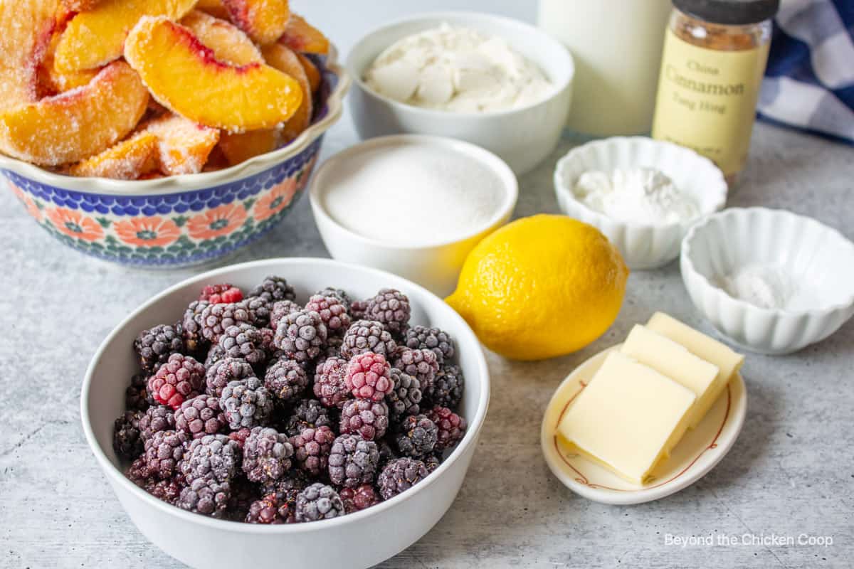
* **object length the sliced frozen peach at column 208, row 80 (mm):** 83
* **the sliced frozen peach at column 208, row 80 real width (mm):** 30
* **distance from camera to the small white plate (mm):** 557
* **the white bowl of sugar at column 411, row 205 width estimate (mm):** 102
* **the small white plate real width (mm):** 84
* **the lemon at column 541, row 286 width (real) (mm):** 64
* **the bowl of whipped cream at column 465, row 84 size along longest axis (mm):** 125
